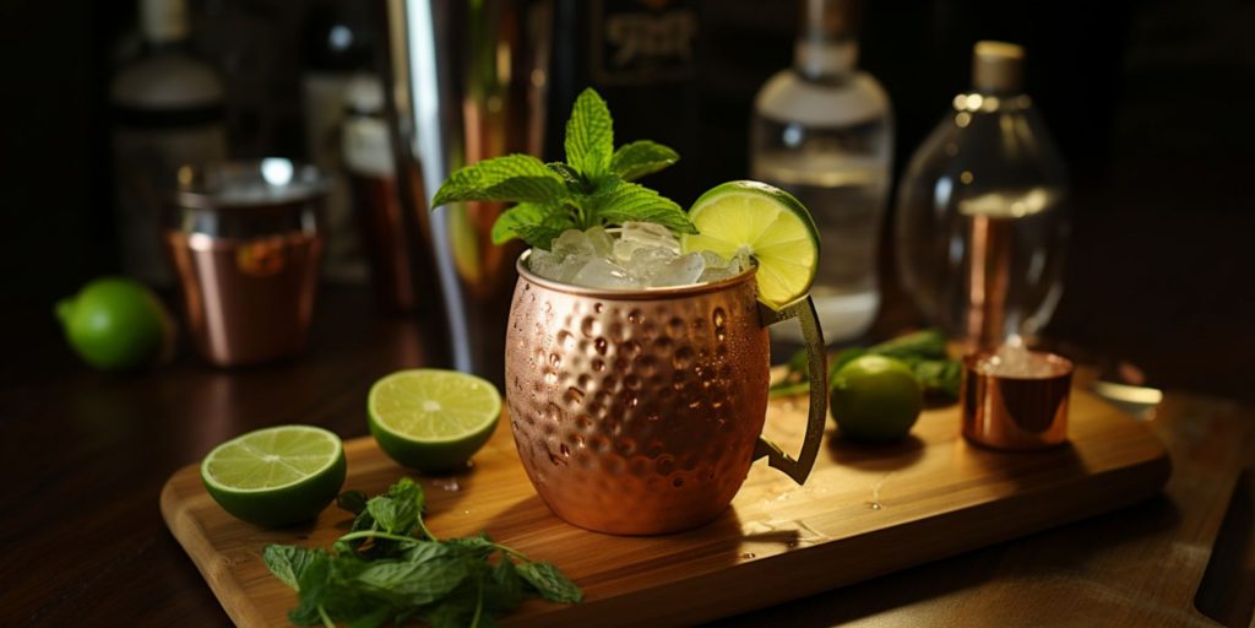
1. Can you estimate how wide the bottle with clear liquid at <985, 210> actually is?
3.5in
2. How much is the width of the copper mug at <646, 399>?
4.7in
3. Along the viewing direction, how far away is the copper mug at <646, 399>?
30.5in
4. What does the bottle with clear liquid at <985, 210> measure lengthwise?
6.3in
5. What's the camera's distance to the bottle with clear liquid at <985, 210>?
43.3in
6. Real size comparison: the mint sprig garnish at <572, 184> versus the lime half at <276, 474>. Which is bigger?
the mint sprig garnish
